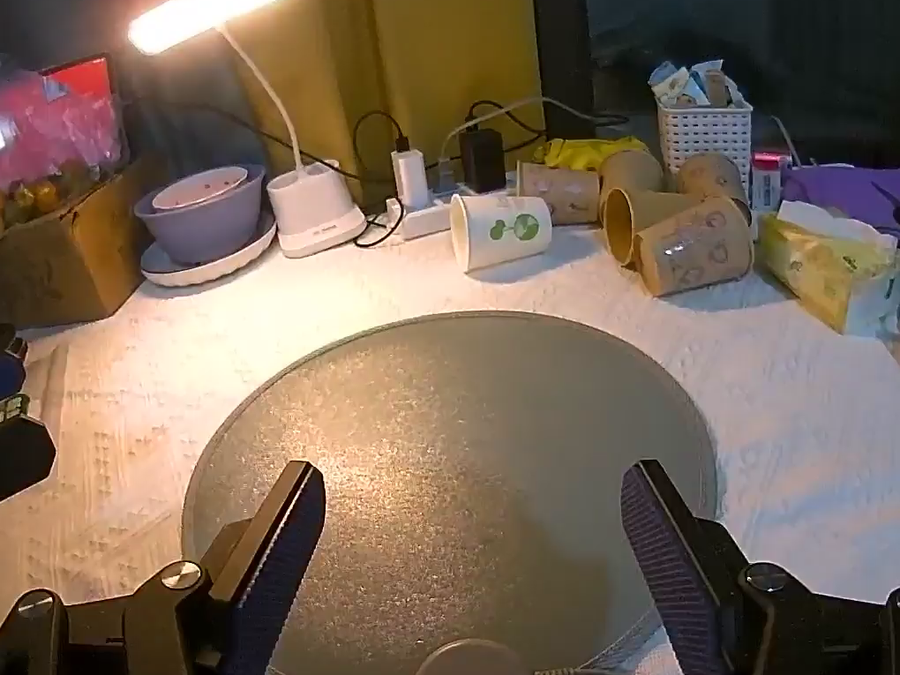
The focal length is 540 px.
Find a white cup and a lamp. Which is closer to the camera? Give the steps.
White cup: at (491, 230), depth ≈ 47.0 cm
Lamp: at (311, 202), depth ≈ 60.0 cm
Depths: 47.0 < 60.0
Closer: white cup
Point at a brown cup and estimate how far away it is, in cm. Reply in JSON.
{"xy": [702, 246], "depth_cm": 38.8}
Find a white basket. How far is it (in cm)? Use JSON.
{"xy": [688, 131], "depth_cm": 51.2}
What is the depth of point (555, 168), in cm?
57.2
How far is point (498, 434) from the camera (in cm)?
31.8
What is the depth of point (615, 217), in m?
0.488
